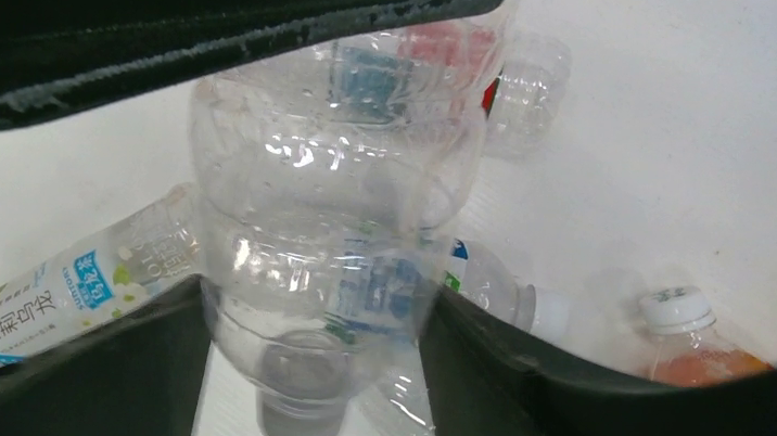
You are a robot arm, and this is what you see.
Q1. From the camera, how far is the white cap located at column 676, row 309?
A1. Around 24.2 cm.

Q2. lateral delta fingertips to the white cap located at column 676, row 309
A2. Right 18.7 cm.

